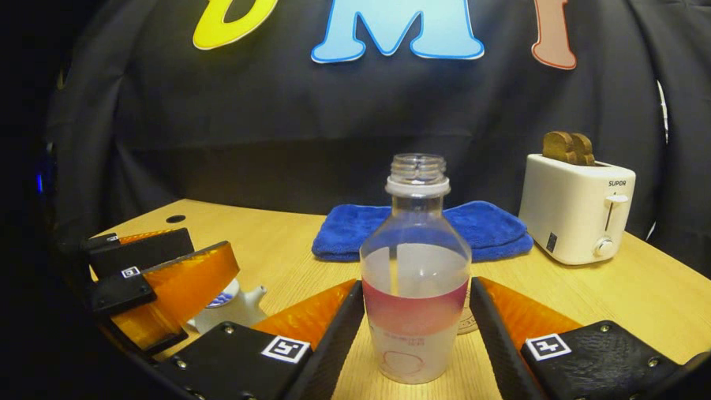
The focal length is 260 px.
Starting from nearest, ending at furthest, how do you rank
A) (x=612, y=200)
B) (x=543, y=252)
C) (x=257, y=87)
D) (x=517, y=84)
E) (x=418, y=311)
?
(x=418, y=311) < (x=612, y=200) < (x=543, y=252) < (x=517, y=84) < (x=257, y=87)

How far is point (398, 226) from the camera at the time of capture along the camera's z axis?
0.364ft

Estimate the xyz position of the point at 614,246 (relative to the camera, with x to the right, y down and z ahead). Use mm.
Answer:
(360, 96, 210)

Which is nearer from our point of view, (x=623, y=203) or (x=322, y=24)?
(x=623, y=203)

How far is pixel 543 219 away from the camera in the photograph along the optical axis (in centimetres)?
31.6

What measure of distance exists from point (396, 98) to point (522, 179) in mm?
331

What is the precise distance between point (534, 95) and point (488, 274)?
0.43 meters

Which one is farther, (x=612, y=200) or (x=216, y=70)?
(x=216, y=70)

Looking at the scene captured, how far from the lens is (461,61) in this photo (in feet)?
1.28

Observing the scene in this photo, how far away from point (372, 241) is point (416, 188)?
0.122 ft

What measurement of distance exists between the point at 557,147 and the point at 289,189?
0.54m

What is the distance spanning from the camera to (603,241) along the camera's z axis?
8.28 inches

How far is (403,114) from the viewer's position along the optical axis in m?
0.45

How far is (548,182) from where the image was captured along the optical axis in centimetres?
30.2

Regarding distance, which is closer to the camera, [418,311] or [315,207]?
[418,311]

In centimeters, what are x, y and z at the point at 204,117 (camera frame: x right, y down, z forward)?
(-40.5, -21.7, 52.8)

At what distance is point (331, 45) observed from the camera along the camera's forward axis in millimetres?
418

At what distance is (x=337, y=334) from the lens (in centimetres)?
9.8

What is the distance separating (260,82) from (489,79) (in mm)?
490

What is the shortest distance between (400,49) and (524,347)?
0.53m

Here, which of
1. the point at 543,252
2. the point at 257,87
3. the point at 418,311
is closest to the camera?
the point at 418,311

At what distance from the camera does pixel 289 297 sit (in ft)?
0.92

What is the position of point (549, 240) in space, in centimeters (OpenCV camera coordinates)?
(28.4, 7.9, 29.0)
